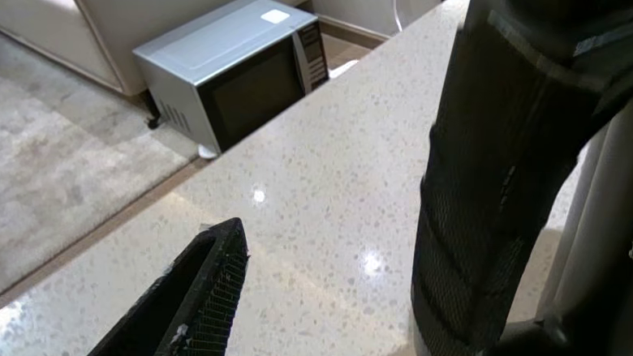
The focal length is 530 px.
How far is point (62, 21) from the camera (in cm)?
151.4
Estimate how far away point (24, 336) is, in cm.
25.9
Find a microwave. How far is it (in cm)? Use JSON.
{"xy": [235, 64], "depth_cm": 144.6}
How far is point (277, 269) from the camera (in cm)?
27.5
